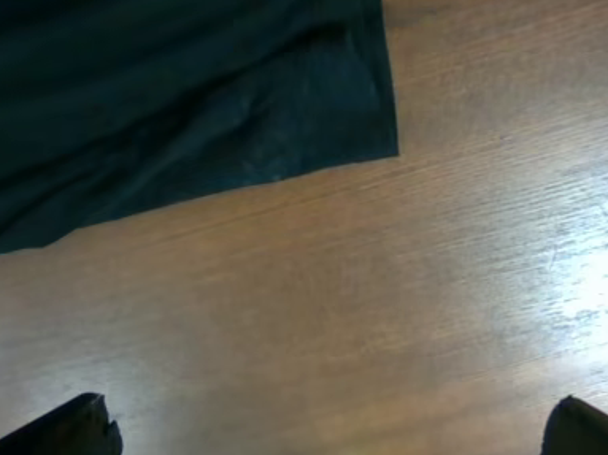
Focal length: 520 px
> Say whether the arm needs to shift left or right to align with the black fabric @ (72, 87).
Going by the photo, left.
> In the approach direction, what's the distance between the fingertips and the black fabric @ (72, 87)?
Estimated 0.206 metres.
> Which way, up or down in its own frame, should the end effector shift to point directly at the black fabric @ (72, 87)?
It's up.
